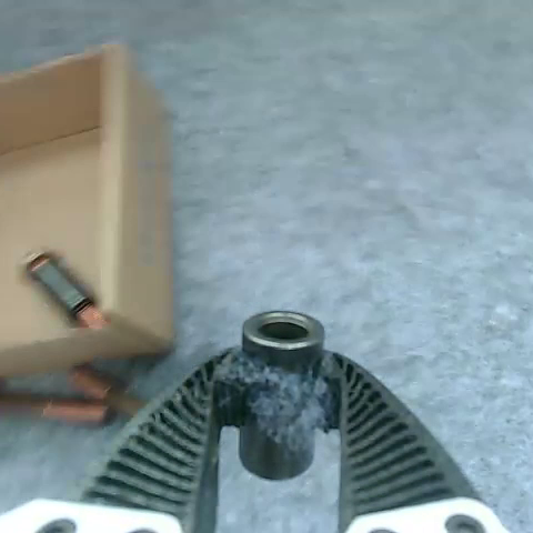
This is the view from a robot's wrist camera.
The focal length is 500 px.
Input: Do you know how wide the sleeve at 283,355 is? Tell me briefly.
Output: The sleeve at 283,355 has a width of 0.019 m.
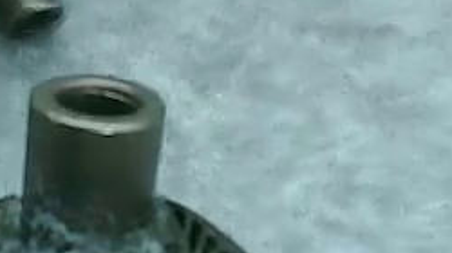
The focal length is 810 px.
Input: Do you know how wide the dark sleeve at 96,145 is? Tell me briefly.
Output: The dark sleeve at 96,145 has a width of 0.017 m.
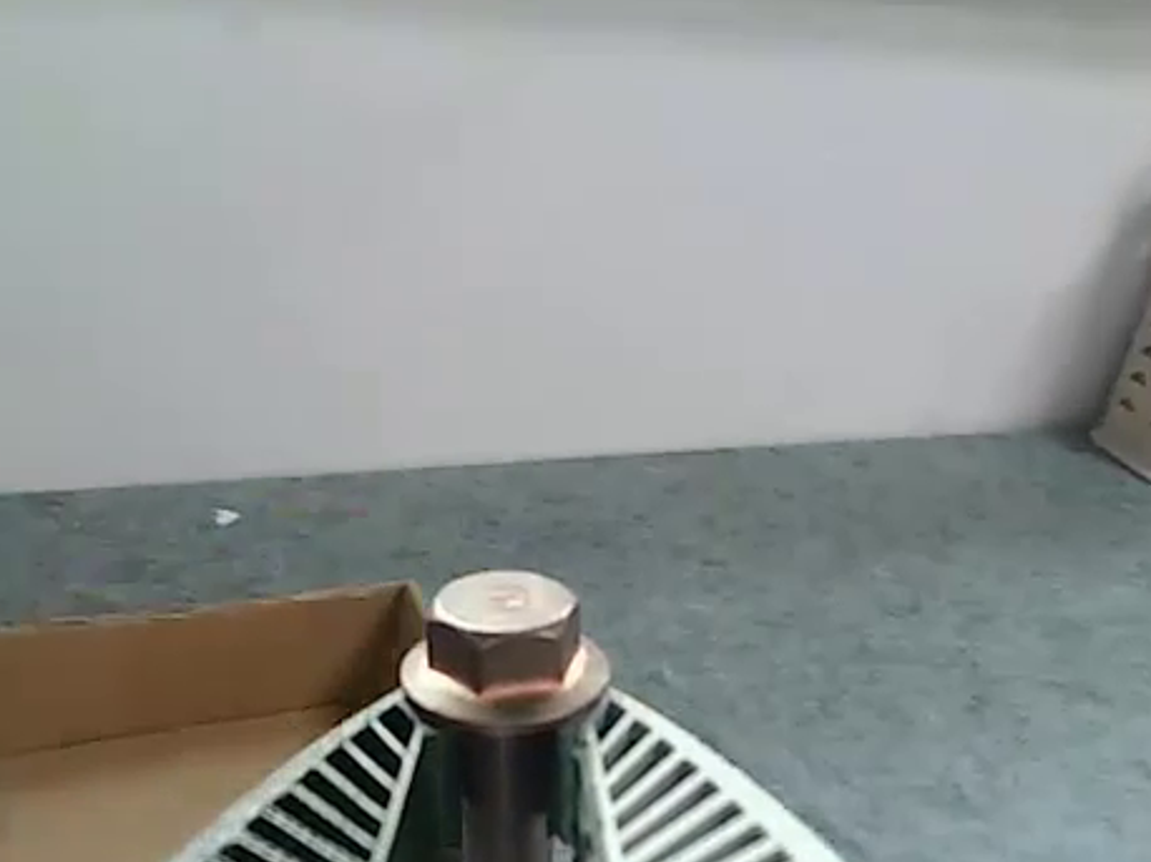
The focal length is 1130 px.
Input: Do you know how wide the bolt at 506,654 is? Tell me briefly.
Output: The bolt at 506,654 has a width of 0.015 m.
